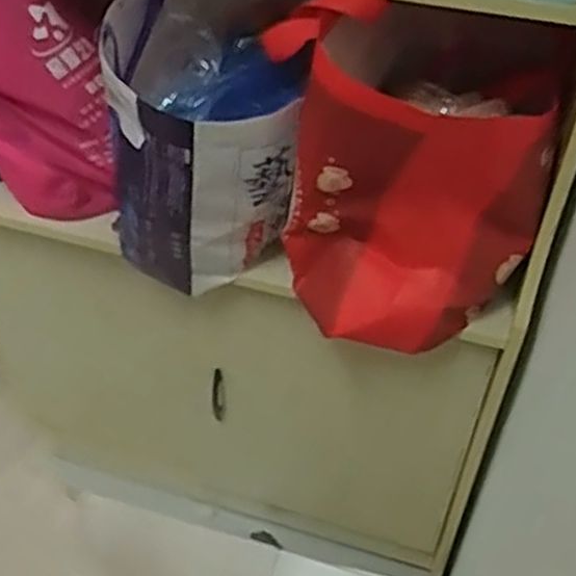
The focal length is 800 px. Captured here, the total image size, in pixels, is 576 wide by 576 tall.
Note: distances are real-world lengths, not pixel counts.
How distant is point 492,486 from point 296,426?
0.356 m

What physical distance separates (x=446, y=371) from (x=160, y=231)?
1.359 feet

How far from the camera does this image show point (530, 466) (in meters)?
0.900

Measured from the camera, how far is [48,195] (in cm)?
108.5

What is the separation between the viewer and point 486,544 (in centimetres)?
94.9

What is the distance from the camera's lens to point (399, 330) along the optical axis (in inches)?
37.72

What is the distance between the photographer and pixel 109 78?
2.912 ft

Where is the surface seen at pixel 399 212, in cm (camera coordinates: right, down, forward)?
(12.6, -8.5, 90.2)

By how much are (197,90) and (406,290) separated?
35.6 cm

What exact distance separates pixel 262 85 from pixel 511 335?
43.5cm

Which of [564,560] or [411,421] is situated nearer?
[564,560]

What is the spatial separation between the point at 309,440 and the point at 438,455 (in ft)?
0.639

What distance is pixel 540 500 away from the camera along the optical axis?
90.2cm

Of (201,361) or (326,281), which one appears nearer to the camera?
(326,281)

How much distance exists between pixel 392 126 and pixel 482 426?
0.451 meters

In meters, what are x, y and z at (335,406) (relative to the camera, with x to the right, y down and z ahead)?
(0.069, 0.171, 1.167)

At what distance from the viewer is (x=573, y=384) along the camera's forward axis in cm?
84.4

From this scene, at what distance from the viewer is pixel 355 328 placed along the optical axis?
966 mm

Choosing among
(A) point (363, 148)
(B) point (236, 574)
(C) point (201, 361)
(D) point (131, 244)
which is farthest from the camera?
(C) point (201, 361)

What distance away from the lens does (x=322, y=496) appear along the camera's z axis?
4.031 ft

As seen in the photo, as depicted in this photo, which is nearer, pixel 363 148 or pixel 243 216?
pixel 363 148

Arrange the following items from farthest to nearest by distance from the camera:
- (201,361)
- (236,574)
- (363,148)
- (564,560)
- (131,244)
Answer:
(201,361), (131,244), (564,560), (363,148), (236,574)

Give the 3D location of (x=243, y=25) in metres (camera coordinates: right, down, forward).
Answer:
(-0.059, -0.352, 1.067)
